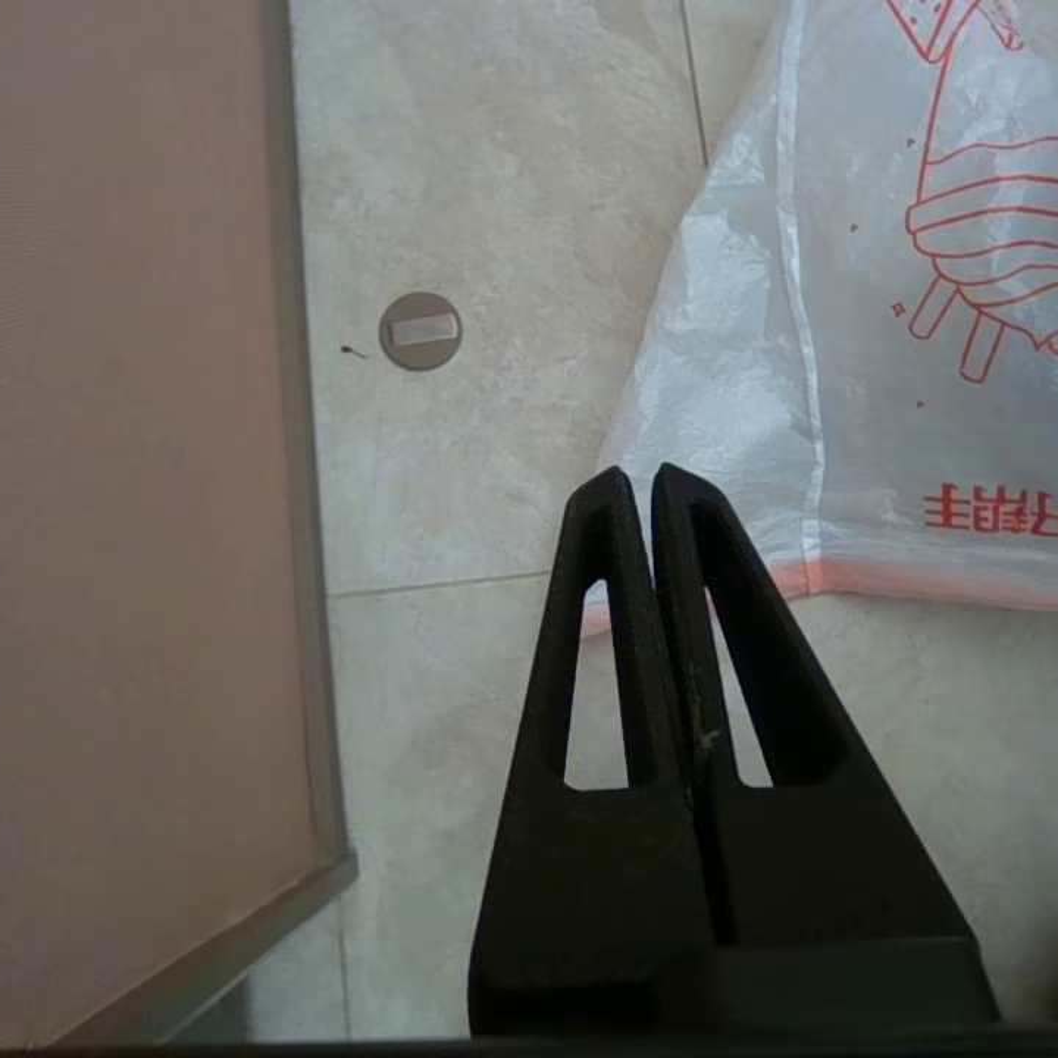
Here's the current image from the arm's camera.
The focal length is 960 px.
camera depth of the trash bag located at 880,379: 22.6 inches
the round metal disc grasp width: 2.3 inches
